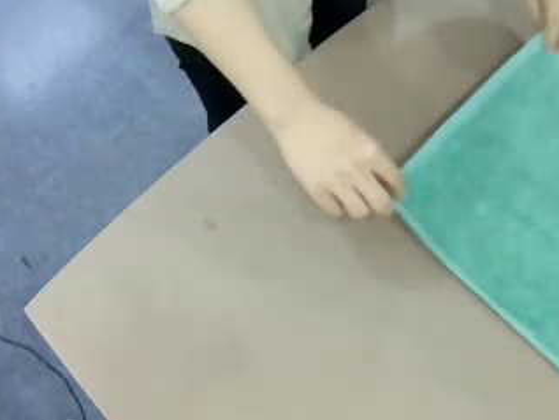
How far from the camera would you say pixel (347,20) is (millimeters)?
996 mm

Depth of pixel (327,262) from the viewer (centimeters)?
77.3 cm

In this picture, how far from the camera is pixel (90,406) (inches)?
65.3 in

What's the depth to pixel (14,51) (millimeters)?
2252 mm

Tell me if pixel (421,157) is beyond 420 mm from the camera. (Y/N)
Y

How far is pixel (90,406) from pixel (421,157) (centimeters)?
127.5 cm

